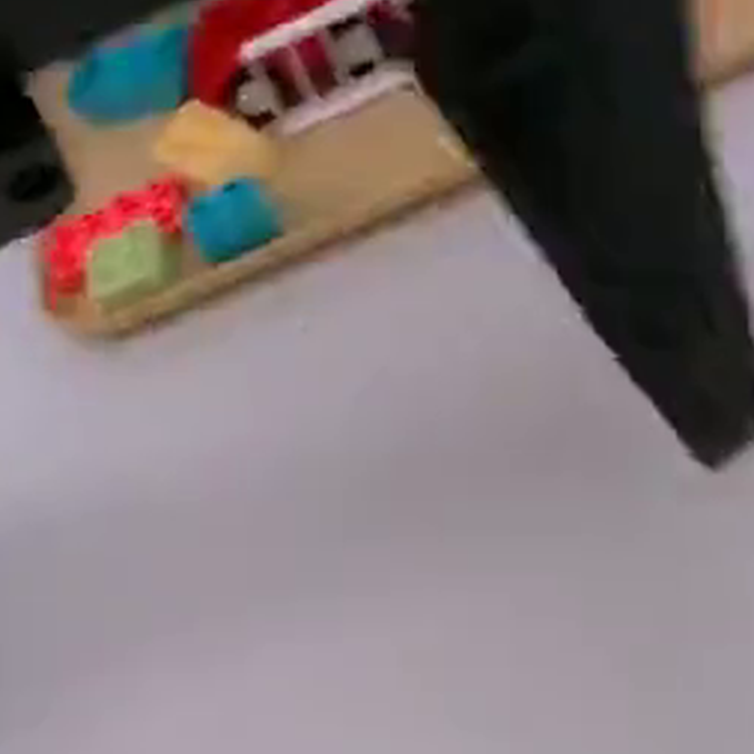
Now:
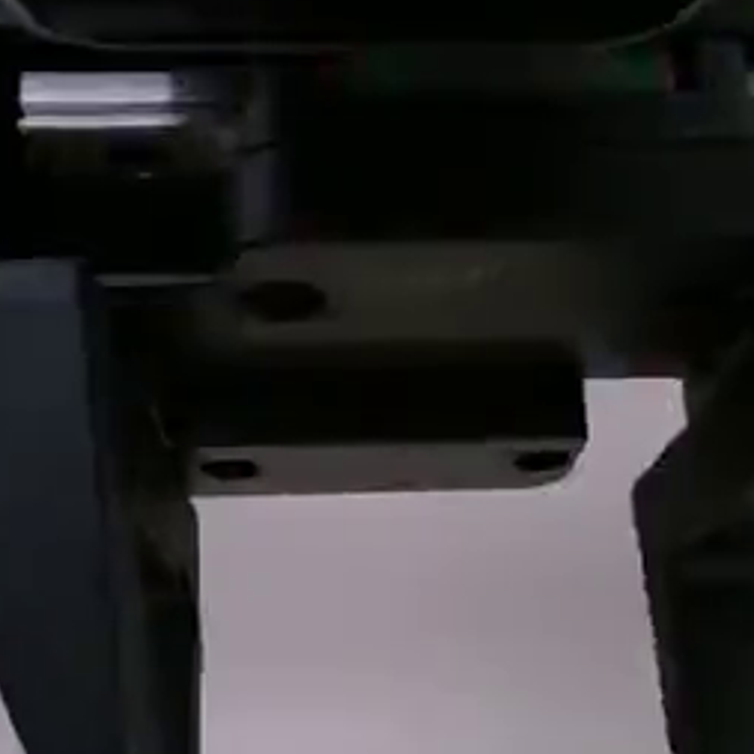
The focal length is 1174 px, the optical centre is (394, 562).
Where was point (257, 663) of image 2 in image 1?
[200, 620]
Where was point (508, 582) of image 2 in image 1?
[413, 474]
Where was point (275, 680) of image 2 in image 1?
[220, 631]
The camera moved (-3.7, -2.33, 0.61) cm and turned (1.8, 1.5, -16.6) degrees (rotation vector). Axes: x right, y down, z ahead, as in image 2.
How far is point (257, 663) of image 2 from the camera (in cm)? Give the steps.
Match in image 1: (200, 620)
Lens distortion: small
Corrected for the turn = (200, 620) rotated by (-1.8, -1.5, 16.6) degrees = (155, 594)
Disparity in x = 155 − 257 = -102 px
Pixels from centre = 155 − 394 = -239 px
Depth = (focal length × move right − pixels from centre × move ahead) ÷ disparity = (1174 × (-3.7) − (-239) × 0.61) ÷ (-102) = (-4343.8 − (-145.79)) ÷ (-102) = -4198.01 ÷ (-102) = 41.2 cm
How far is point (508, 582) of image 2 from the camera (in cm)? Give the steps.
Match in image 1: (413, 474)
Lens distortion: small
Corrected for the turn = (413, 474) rotated by (-1.8, -1.5, 16.6) degrees = (402, 515)
Disparity in x = 402 − 508 = -106 px
Pixels from centre = 402 − 394 = 8 px
Depth = (focal length × move right − pixels from centre × move ahead) ÷ disparity = (1174 × (-3.7) − 8 × 0.61) ÷ (-106) = (-4343.8 − 4.88) ÷ (-106) = -4348.68 ÷ (-106) = 41.0 cm
